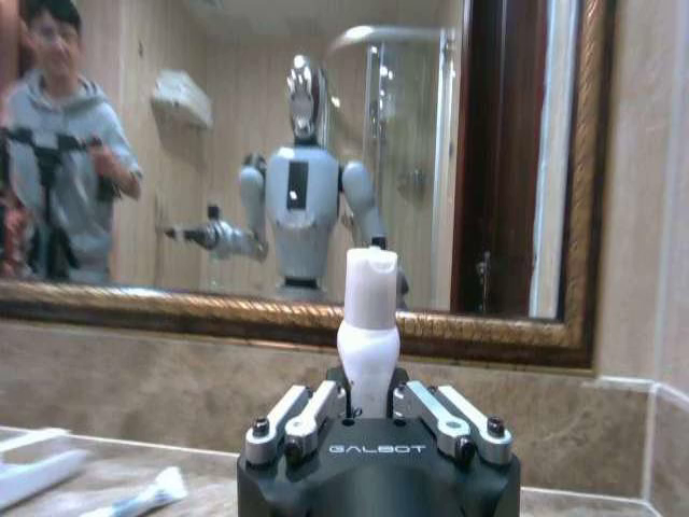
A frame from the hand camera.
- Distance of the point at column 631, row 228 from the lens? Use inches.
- approximately 20 in
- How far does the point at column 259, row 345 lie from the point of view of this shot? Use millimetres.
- approximately 526 mm
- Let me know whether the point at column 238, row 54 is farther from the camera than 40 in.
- yes
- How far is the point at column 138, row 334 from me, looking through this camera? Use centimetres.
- approximately 55 cm
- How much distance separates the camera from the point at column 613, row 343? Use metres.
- approximately 0.50 m
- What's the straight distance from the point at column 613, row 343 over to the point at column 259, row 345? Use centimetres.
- approximately 51 cm
